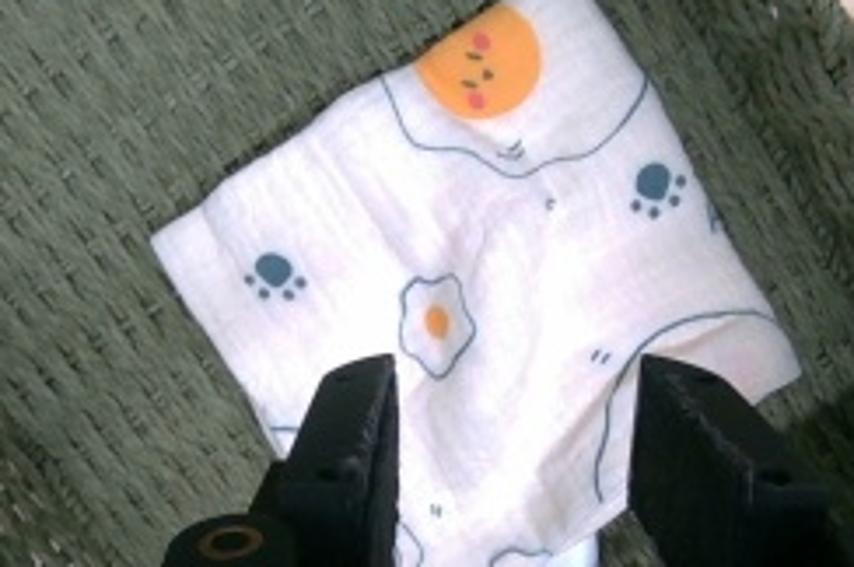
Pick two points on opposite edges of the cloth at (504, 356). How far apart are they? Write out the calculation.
Actual size ≈ 14.6 cm
Edges: (359, 88), (597, 528)
Size in the image = √((597 − 359)² + (528 − 88)²) = 500 px
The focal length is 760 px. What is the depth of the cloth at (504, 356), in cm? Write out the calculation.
Depth = focal length × actual size ÷ size in the image = 760 × 14.6 ÷ 500 = 22.2 cm
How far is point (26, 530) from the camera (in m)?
0.230
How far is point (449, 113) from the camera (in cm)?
21.7
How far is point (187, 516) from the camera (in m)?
0.256
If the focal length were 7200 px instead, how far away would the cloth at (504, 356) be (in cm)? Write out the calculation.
Depth = focal length × actual size ÷ size in the image = 7200 × 14.6 ÷ 500 = 210.2 cm
